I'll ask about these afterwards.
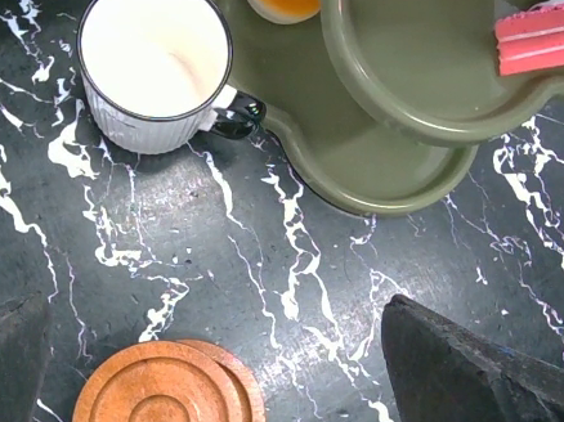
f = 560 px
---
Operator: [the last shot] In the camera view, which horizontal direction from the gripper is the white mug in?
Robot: Left
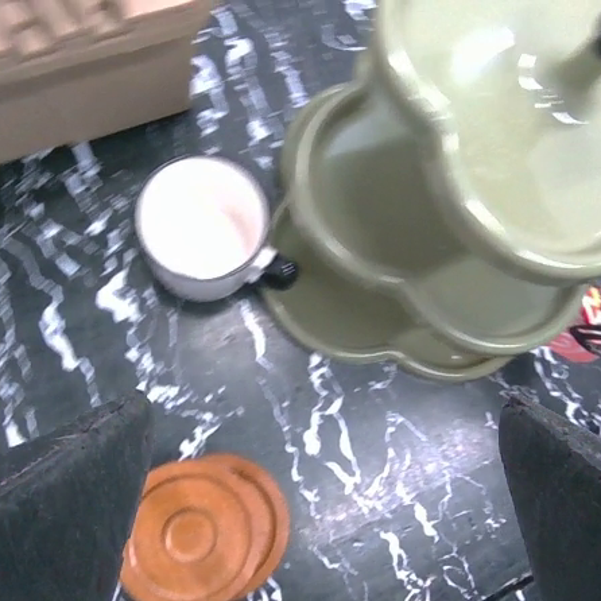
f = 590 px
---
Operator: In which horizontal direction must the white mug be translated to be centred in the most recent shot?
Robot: Right
